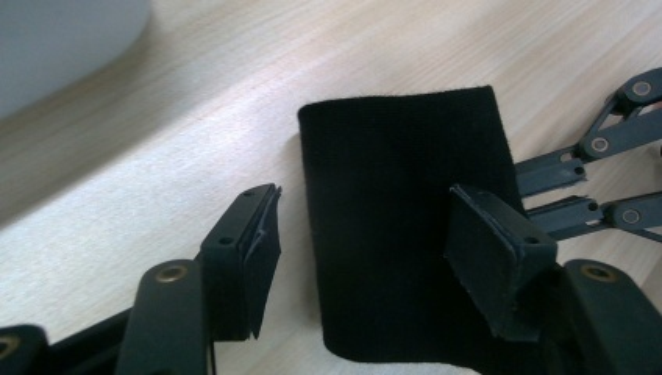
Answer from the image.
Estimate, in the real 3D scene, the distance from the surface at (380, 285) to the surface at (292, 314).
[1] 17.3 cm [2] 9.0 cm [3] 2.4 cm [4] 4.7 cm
[4]

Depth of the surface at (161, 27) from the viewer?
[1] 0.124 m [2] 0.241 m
[1]

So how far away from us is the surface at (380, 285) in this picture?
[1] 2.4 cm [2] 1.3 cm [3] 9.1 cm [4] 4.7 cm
[3]

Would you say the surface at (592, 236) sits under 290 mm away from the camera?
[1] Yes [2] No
[1]

